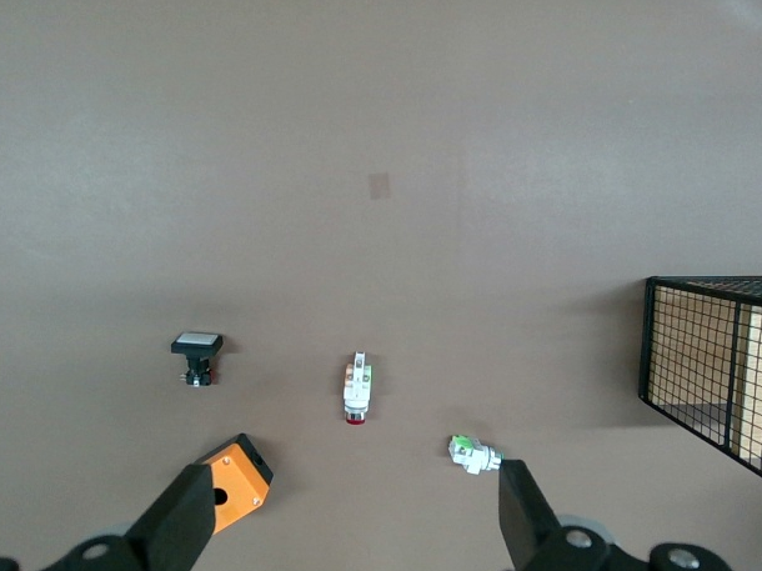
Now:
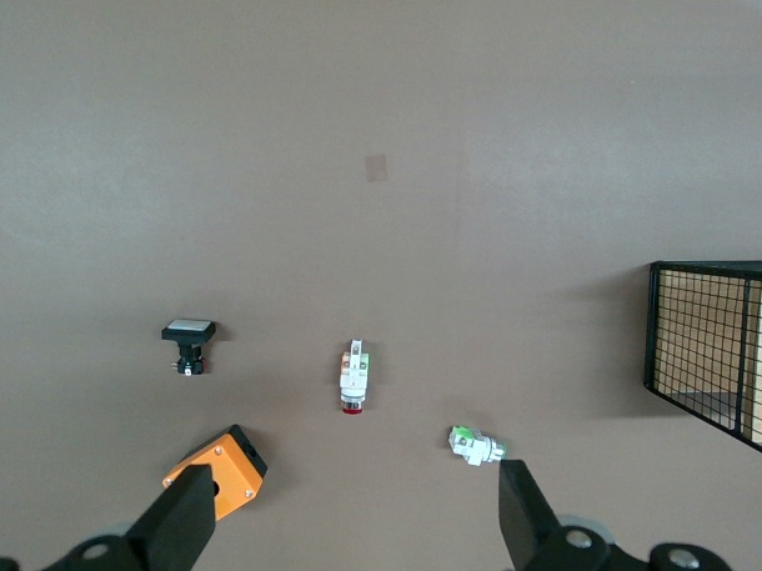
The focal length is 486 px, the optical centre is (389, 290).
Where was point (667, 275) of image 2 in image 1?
[662, 291]
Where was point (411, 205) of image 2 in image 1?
[413, 222]
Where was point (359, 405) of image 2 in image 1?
[362, 416]
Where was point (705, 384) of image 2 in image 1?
[696, 399]
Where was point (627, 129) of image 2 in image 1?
[625, 148]
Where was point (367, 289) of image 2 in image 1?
[370, 303]
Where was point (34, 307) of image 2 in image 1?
[46, 320]
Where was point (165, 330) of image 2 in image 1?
[174, 344]
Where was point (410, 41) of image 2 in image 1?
[413, 61]
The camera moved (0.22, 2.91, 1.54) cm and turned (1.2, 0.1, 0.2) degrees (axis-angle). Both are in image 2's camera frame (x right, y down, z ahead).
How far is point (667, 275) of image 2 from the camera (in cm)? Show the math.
In image 1: (662, 291)
Lens distortion: small
Without the rotation = (662, 291) rotated by (-1.2, -0.1, -0.2) degrees = (661, 300)
Parallax in y = 300 − 275 = 25 px
Pixels from centre = 300 − 290 = 10 px
Depth = (focal length × move down − pixels from centre × move ahead) ÷ parallax = (486 × 2.91 − 10 × 1.54) ÷ 25 = (1414.26 − 15.4) ÷ 25 = 1398.86 ÷ 25 = 56.0 cm
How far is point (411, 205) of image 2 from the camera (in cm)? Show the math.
In image 1: (413, 222)
Lens distortion: small
Without the rotation = (413, 222) rotated by (-1.2, -0.1, -0.2) degrees = (412, 232)
Parallax in y = 232 − 205 = 27 px
Pixels from centre = 232 − 290 = -58 px
Depth = (focal length × move down − pixels from centre × move ahead) ÷ parallax = (486 × 2.91 − (-58) × 1.54) ÷ 27 = (1414.26 − (-89.32)) ÷ 27 = 1503.58 ÷ 27 = 55.7 cm
